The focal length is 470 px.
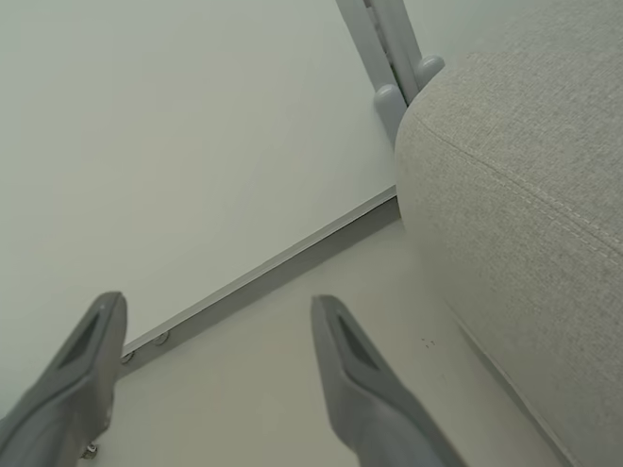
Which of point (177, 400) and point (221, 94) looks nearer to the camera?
point (221, 94)

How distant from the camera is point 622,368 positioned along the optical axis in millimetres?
261

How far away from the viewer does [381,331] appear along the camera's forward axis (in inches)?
27.64

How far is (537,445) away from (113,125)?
64.5 cm

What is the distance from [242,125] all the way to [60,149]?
27.0 centimetres

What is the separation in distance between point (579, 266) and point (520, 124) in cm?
11.1

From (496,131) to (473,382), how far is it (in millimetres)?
344

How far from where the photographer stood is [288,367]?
72.4 centimetres

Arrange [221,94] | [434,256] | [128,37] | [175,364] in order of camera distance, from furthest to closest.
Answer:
[175,364] → [221,94] → [128,37] → [434,256]

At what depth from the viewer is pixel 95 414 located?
0.262 feet

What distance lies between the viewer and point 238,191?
74.6 cm

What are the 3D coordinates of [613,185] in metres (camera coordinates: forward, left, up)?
(0.281, -0.153, 0.024)

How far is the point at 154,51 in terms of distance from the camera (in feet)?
2.009

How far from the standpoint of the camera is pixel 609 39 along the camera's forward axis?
0.345 m

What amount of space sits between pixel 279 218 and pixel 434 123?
0.399 meters

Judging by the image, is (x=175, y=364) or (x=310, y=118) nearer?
(x=310, y=118)

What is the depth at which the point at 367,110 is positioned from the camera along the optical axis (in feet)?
2.448

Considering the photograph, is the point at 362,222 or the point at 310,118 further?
the point at 362,222

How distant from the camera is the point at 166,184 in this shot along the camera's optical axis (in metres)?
0.702

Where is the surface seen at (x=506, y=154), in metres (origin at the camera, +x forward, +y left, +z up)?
(0.347, -0.125, 0.051)

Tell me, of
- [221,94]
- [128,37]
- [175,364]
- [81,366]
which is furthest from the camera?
[175,364]

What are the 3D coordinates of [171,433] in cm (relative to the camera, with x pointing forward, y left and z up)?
(72.3, 22.8, -33.4)

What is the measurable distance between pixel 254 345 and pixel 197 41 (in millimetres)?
484
